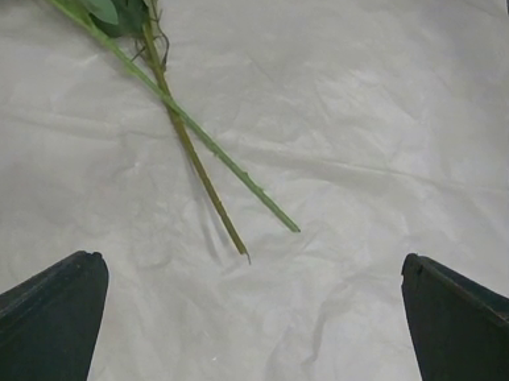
How far do I shift left or right to line up with the paper at pixel x=340, y=30? [mm] Roughly is fine.
Answer:
right 74
